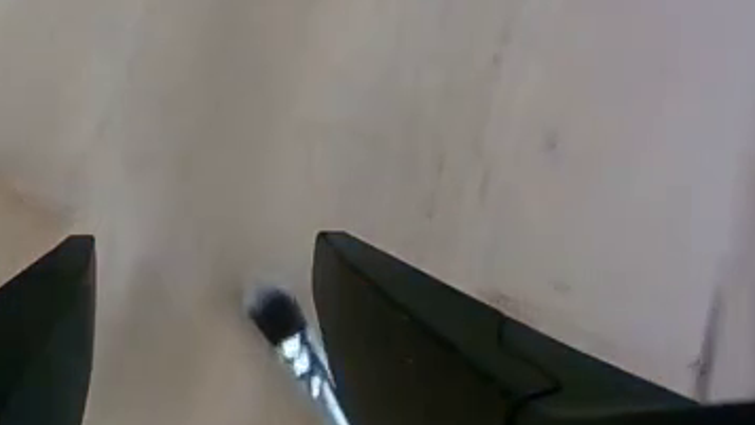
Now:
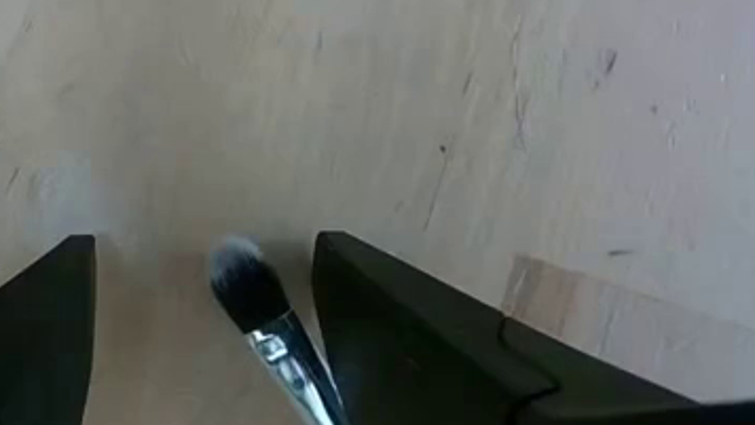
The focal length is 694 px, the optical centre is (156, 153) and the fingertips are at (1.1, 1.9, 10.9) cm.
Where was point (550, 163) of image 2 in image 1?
[510, 222]
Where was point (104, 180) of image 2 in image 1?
[165, 232]
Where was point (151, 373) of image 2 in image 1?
[197, 388]
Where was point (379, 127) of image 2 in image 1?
[377, 197]
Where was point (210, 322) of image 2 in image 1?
[247, 342]
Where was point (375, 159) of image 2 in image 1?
[375, 220]
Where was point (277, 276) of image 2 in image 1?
[296, 300]
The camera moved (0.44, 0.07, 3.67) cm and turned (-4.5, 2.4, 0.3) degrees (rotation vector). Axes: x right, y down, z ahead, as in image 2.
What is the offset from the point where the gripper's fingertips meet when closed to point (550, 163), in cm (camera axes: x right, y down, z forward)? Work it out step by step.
In image 1: (510, 222)
Lens distortion: small
With the camera's turn undone = (510, 222) rotated by (4.5, -2.4, -0.3) degrees = (473, 165)
Shift in x = 473 − 550 = -77 px
Pixels from centre = 473 − 156 = 317 px
Depth = (focal length × move right − pixels from centre × move ahead) ÷ shift = (694 × 0.44 − 317 × 3.67) ÷ (-77) = (305.36 − 1163.39) ÷ (-77) = -858.03 ÷ (-77) = 11.1 cm
Right of the camera = (x − centre x) × depth ÷ focal length = (550 − 156) × 11.1 ÷ 694 = 6.3 cm
Down from the camera = (y − centre y) × depth ÷ focal length = (163 − 153) × 11.1 ÷ 694 = 0.2 cm
From the fingertips = (right, down, depth) − fingertips = (6.3, 0.2, 11.1) − (1.1, 1.9, 10.9) = (5.2, -1.7, 0.2) cm
Between the fingers? no
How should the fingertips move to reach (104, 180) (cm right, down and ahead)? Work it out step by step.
In image 1: (165, 232)
Lens distortion: small
With the camera's turn undone = (165, 232) rotated by (4.5, -2.4, -0.3) degrees = (136, 177)
Shift in x = 136 − 104 = 32 px
Pixels from centre = 136 − 156 = -20 px
Depth = (focal length × move right − pixels from centre × move ahead) ÷ shift = (694 × 0.44 − (-20) × 3.67) ÷ 32 = (305.36 − (-73.4)) ÷ 32 = 378.76 ÷ 32 = 11.8 cm
Right of the camera = (x − centre x) × depth ÷ focal length = (104 − 156) × 11.8 ÷ 694 = -0.9 cm
Down from the camera = (y − centre y) × depth ÷ focal length = (180 − 153) × 11.8 ÷ 694 = 0.5 cm
From the fingertips = (right, down, depth) − fingertips = (-0.9, 0.5, 11.8) − (1.1, 1.9, 10.9) = (-2.0, -1.4, 0.9) cm
Between the fingers? maybe
